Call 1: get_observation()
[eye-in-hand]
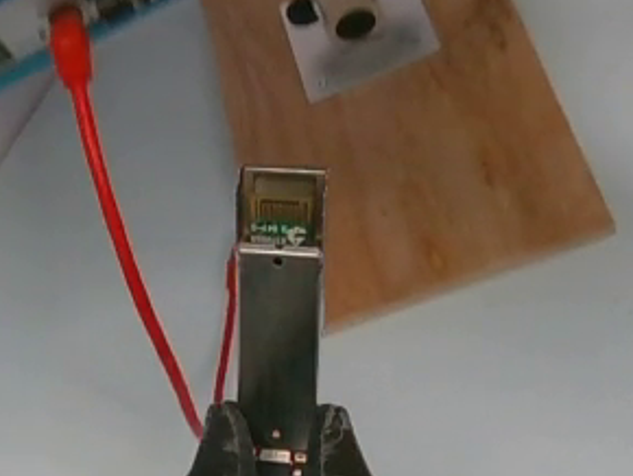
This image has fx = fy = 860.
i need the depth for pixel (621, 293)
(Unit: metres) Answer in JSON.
{"estimate_m": 0.503}
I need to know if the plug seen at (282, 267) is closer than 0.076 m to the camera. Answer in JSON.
{"estimate": false}
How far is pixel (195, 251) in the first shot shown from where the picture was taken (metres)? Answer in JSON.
{"estimate_m": 0.604}
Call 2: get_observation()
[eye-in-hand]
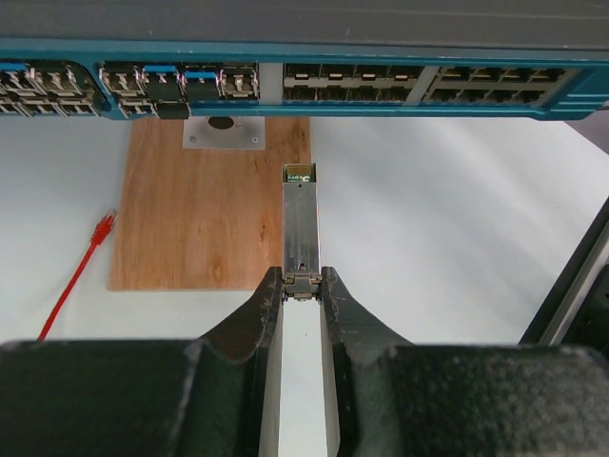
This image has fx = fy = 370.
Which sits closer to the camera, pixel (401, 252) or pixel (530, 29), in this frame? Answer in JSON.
{"estimate": "pixel (530, 29)"}
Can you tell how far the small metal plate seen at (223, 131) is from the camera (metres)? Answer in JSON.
{"estimate_m": 0.452}
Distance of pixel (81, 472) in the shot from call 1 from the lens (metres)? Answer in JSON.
{"estimate_m": 0.553}
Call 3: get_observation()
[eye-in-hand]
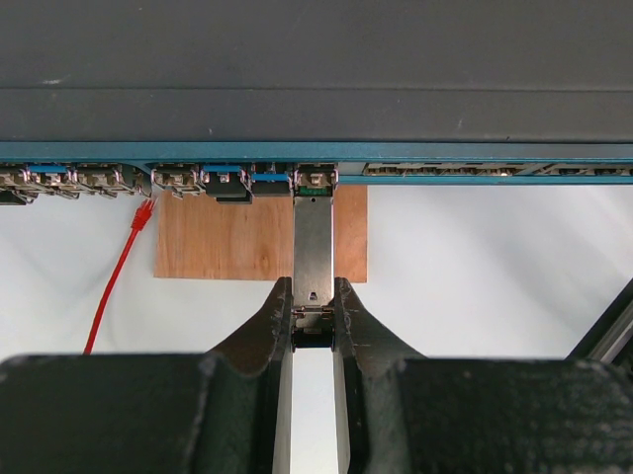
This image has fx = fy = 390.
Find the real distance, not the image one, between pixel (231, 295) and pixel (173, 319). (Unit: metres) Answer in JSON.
{"estimate_m": 0.064}
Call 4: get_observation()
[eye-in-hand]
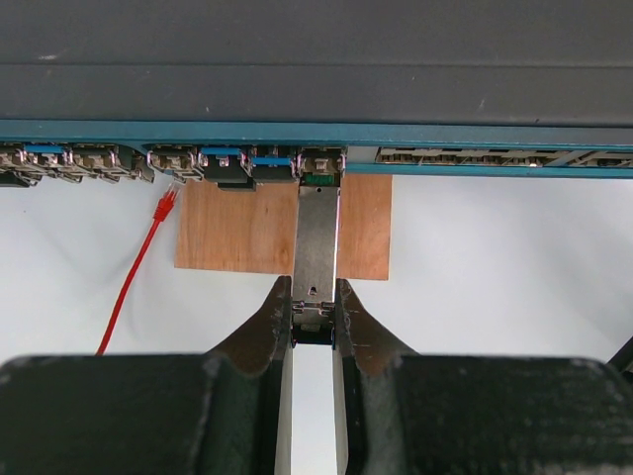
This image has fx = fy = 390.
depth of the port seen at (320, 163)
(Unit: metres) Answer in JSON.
{"estimate_m": 0.112}
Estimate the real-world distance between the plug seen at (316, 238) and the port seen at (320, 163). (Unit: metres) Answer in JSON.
{"estimate_m": 0.025}
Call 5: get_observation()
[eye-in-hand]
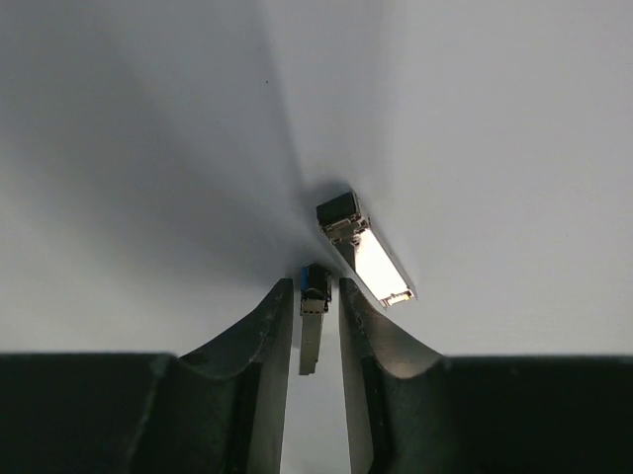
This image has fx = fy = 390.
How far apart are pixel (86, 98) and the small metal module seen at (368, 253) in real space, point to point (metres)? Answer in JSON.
{"estimate_m": 0.093}
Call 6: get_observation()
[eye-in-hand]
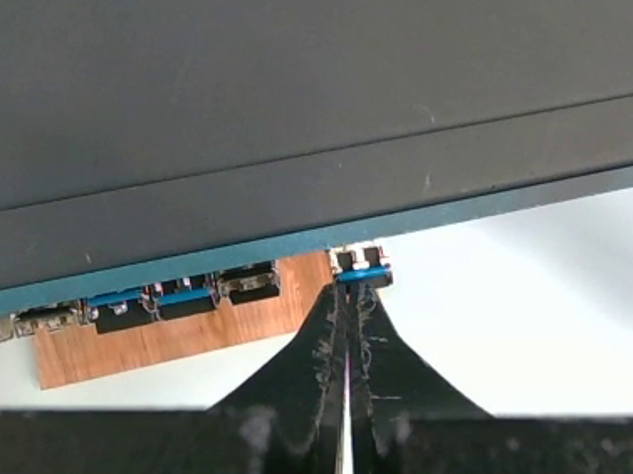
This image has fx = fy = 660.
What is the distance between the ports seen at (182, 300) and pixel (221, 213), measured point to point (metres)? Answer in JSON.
{"estimate_m": 0.021}
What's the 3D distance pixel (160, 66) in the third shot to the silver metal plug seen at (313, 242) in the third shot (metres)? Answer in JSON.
{"estimate_m": 0.071}
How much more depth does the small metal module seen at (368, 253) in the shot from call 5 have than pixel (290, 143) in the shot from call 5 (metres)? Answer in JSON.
{"estimate_m": 0.025}
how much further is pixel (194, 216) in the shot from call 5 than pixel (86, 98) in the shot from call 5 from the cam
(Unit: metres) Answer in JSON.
{"estimate_m": 0.026}
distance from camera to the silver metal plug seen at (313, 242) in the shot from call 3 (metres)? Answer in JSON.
{"estimate_m": 0.131}
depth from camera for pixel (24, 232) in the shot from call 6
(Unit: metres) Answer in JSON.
{"estimate_m": 0.134}
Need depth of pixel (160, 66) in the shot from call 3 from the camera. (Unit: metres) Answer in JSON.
{"estimate_m": 0.112}
